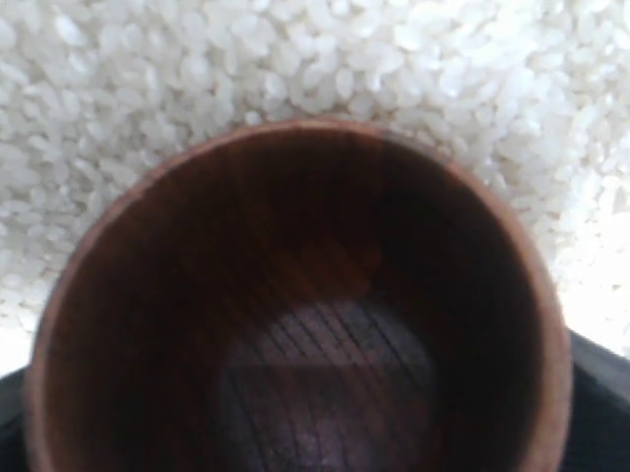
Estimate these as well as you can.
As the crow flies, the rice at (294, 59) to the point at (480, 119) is 3.3 centimetres.
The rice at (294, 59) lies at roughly 7.9 centimetres from the camera.
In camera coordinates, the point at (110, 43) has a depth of 7.7 centimetres.
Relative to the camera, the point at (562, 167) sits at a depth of 8.8 centimetres.
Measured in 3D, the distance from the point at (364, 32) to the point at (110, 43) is 4.0 centimetres.
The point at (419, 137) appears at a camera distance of 8.6 centimetres.
